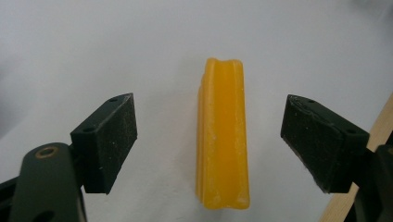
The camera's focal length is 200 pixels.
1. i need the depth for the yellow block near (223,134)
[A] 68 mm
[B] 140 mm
B
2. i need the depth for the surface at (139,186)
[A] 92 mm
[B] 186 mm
B
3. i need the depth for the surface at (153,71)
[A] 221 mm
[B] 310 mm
A
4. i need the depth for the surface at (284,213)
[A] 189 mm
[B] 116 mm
A
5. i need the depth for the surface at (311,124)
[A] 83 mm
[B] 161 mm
A
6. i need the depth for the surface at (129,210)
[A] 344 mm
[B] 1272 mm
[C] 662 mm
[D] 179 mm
D
